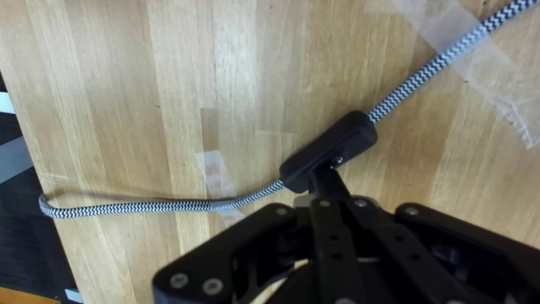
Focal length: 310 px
The spot at pixel (255, 262) sits 105 millimetres from the camera.
From the lens, the switch at (337, 142) is about 162 millimetres away.
Looking at the spot at pixel (346, 250) and the spot at pixel (232, 185), the one further back is the spot at pixel (232, 185).
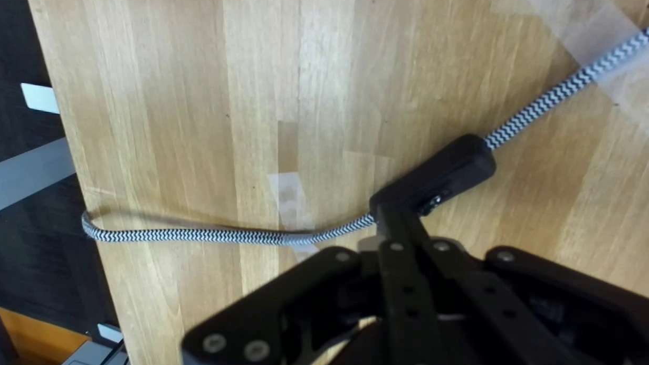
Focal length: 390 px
The black switch at (439, 172) sits 166 millimetres from the camera.
From the lens, the spot at pixel (440, 270) is about 114 millimetres away.
Looking at the spot at pixel (512, 132) and the spot at pixel (232, 147), the one further back is the spot at pixel (232, 147).
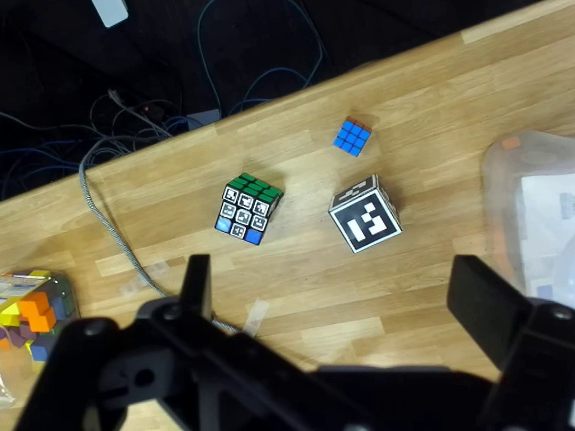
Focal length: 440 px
The dark floor at (17, 66) sits 1337 millimetres from the camera.
From the lens, the patterned cube at (244, 212) is about 486 millimetres away.
Looking at the small blue-topped cube at (353, 136) and the spot at pixel (64, 90), the one further back is the spot at pixel (64, 90).
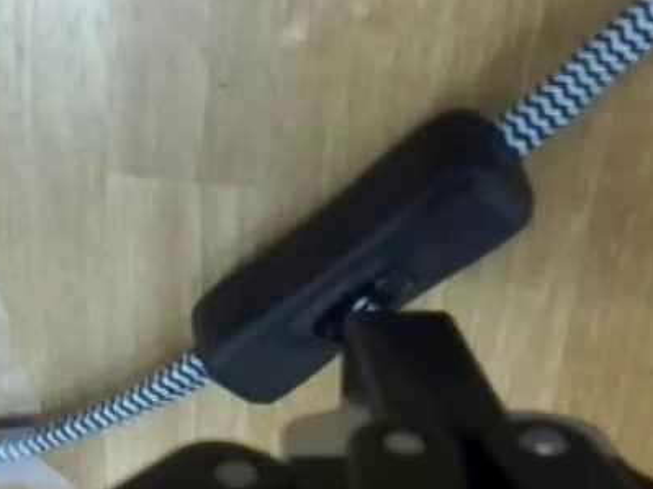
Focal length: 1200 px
The spot at pixel (262, 358) sits 194 millimetres from the camera.
From the lens, the spot at pixel (480, 126) is about 182 millimetres away.
Looking at the spot at pixel (609, 417) and the spot at pixel (218, 445), the one further back is the spot at pixel (609, 417).
